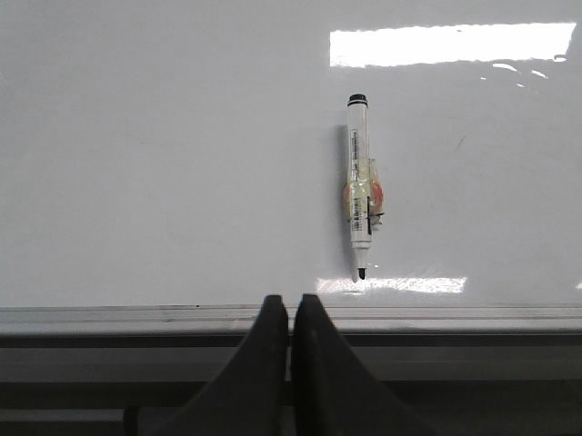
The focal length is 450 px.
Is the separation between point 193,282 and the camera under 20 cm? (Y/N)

N

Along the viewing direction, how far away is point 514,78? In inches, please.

14.8 in

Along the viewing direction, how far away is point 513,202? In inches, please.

13.7 in

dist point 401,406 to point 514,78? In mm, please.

374 mm

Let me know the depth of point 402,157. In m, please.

0.355 m

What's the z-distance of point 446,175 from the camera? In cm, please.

35.1 cm

